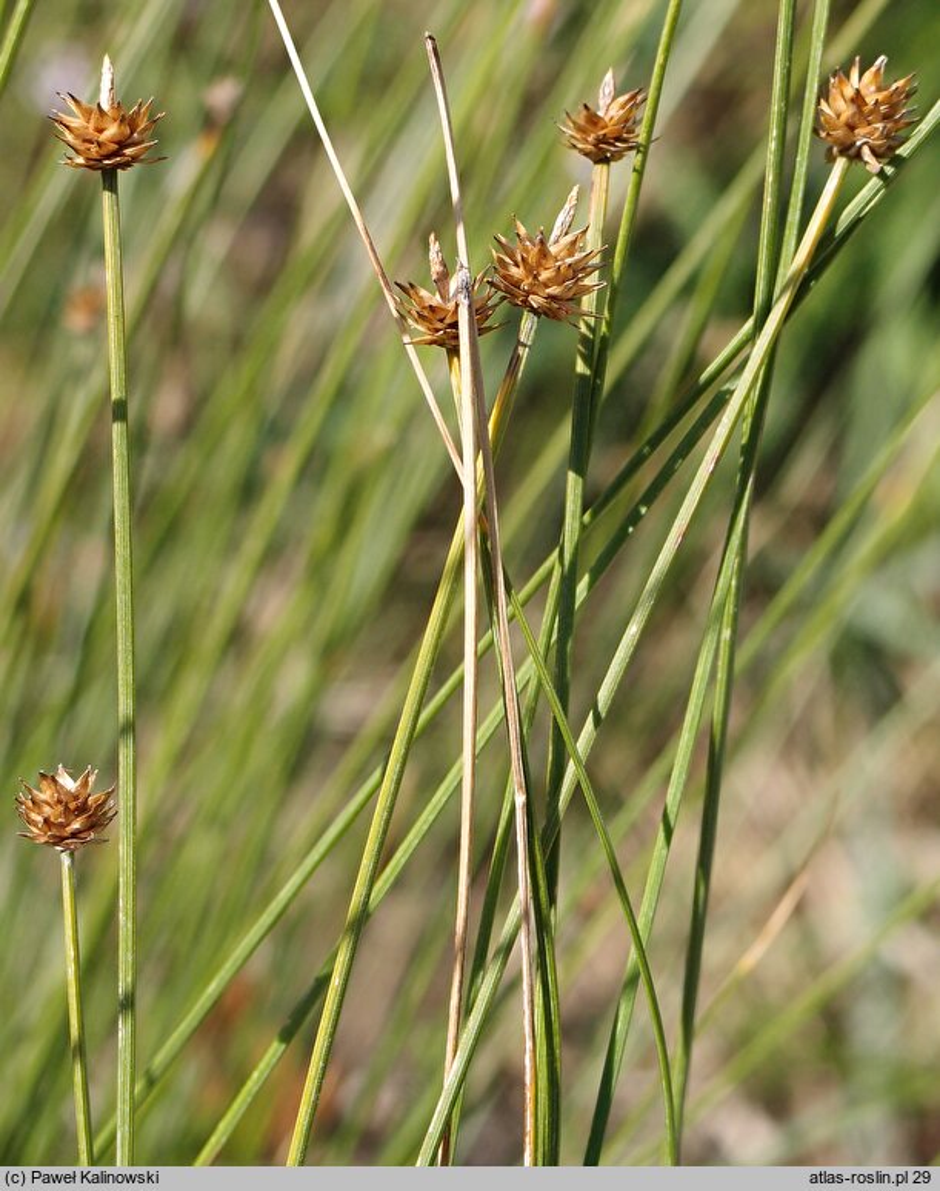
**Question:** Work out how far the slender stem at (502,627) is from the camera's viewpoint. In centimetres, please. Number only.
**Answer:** 14.6

